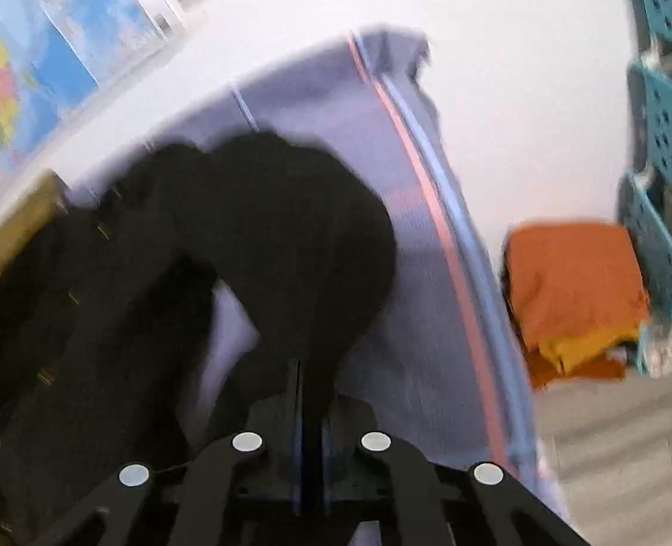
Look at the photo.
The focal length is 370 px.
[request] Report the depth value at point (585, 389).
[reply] around 597 millimeters
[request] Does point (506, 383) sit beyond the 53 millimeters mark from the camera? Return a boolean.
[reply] true
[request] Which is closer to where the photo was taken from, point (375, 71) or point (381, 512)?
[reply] point (381, 512)
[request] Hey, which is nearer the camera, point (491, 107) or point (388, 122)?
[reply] point (388, 122)
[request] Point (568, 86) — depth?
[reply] around 384 millimeters
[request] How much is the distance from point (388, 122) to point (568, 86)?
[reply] around 346 millimeters
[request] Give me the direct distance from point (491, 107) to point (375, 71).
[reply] around 169 millimeters
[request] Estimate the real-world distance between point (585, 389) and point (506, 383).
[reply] around 690 millimeters
